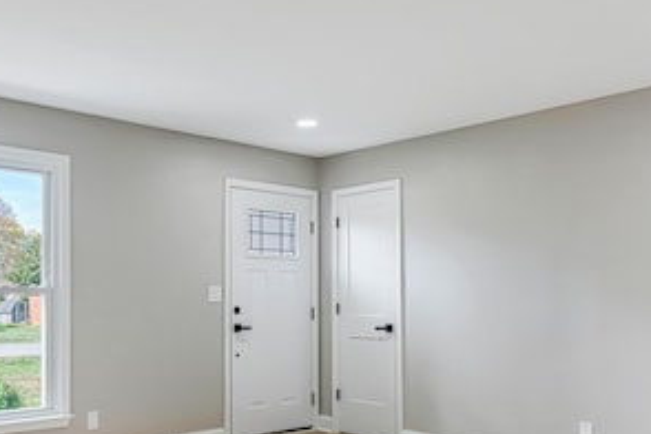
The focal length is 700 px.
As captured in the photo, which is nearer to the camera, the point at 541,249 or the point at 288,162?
the point at 541,249

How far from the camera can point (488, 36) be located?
12.1ft

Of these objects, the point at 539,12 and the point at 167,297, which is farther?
the point at 167,297

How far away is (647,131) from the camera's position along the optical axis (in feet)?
15.1

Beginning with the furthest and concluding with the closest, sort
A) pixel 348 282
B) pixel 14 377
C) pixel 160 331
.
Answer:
pixel 348 282 → pixel 160 331 → pixel 14 377

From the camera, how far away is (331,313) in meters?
6.41

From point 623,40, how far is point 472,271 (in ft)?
6.90

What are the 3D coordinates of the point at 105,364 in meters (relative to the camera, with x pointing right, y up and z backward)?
(-1.59, -1.06, -4.83)

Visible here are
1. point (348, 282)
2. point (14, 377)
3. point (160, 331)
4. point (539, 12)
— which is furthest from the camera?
point (348, 282)

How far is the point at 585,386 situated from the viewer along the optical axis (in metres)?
4.71

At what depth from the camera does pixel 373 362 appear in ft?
19.7

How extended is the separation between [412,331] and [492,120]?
174cm

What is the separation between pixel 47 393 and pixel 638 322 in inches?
152

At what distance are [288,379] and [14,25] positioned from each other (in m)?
3.91

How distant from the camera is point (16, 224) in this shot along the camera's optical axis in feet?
14.9

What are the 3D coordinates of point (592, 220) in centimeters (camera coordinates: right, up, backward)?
(172, -4, -481)

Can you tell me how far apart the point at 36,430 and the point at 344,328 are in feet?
9.35

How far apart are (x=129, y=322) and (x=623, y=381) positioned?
3350mm

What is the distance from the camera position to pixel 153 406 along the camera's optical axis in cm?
510

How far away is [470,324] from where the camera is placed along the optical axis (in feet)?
17.7

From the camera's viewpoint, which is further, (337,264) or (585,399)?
(337,264)

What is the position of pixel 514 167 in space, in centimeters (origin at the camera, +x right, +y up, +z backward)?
(134, 34, -527)

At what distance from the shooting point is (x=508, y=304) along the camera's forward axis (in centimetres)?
518
